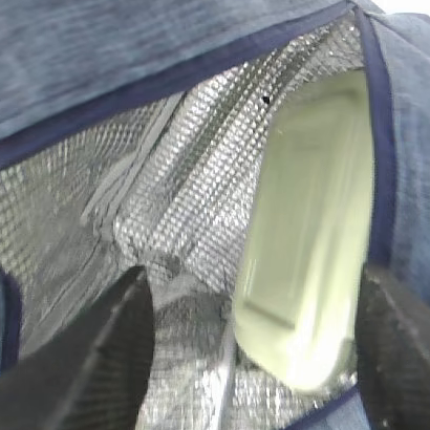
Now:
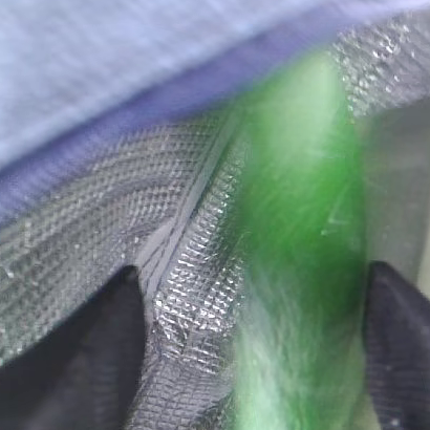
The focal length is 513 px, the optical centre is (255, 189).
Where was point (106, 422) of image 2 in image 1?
on the gripper
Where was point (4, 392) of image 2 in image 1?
on the gripper
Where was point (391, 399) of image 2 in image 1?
on the gripper
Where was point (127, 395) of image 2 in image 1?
on the gripper
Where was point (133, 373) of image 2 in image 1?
on the gripper
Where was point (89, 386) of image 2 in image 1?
on the gripper
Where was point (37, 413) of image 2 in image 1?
on the gripper
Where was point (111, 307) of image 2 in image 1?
on the gripper
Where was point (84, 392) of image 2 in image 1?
on the gripper
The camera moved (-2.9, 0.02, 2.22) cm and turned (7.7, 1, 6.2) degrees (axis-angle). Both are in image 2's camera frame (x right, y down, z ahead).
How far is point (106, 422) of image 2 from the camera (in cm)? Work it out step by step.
Match in image 1: it moves with the camera, so can't triangulate
Depth ≈ 8.6 cm
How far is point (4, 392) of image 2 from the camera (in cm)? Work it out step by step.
Match in image 1: it moves with the camera, so can't triangulate
Depth ≈ 7.1 cm
